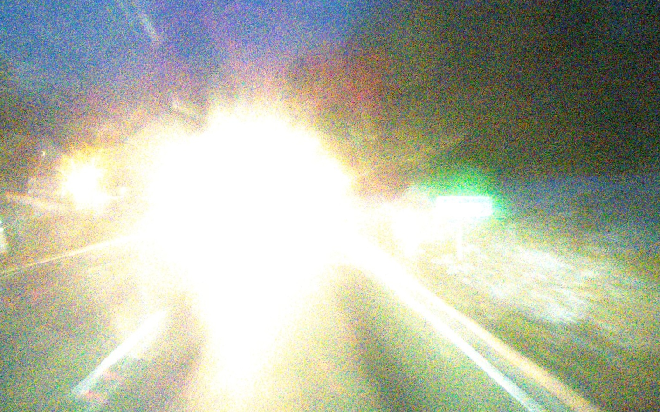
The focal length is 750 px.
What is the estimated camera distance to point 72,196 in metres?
68.1

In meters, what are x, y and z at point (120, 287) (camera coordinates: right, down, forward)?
(-3.37, 1.24, 12.06)

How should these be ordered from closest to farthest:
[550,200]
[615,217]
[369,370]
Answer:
1. [369,370]
2. [615,217]
3. [550,200]

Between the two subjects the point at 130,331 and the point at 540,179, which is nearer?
the point at 130,331

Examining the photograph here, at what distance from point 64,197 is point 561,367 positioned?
66.8m

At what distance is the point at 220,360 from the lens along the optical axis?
688 centimetres

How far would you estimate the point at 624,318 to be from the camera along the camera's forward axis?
7.98m

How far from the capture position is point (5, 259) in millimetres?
15465

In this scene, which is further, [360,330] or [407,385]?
[360,330]

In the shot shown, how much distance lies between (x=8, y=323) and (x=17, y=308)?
1.14 metres

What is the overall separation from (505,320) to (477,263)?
21.8 ft

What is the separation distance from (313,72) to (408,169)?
2017 inches

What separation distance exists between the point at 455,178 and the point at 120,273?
696 cm

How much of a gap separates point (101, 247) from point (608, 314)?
1608 cm

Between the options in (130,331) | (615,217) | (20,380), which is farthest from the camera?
(615,217)

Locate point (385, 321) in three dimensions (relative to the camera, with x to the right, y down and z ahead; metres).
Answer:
(0.66, 1.32, 9.02)

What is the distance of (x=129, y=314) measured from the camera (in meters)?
9.36

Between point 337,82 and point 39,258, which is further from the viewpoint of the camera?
point 337,82

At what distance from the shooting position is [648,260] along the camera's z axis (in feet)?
29.5

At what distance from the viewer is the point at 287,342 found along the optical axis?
25.6ft

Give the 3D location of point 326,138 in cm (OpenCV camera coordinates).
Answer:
(-36, -574, 6633)

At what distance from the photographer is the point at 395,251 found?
17.9m

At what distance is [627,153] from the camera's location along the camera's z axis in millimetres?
14823
